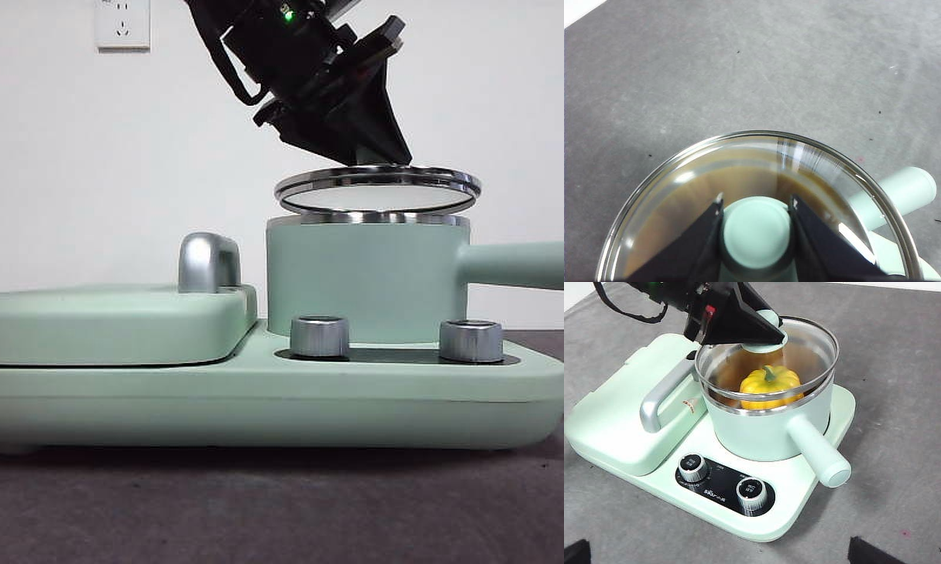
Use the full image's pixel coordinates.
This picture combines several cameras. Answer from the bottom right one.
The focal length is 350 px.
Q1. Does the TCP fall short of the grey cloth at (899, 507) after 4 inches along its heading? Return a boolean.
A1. True

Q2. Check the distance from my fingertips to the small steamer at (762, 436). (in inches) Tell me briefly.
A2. It's 11.0 inches.

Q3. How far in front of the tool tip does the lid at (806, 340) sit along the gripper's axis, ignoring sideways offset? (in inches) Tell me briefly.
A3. Around 13.3 inches to go.

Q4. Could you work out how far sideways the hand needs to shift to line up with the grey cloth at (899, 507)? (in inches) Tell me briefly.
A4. Best guess: 8.4 inches right.

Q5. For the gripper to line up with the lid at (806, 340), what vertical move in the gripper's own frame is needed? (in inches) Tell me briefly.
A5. Estimate: 2.4 inches up.

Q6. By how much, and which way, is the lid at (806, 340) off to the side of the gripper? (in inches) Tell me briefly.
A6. 4.1 inches right, more or less.

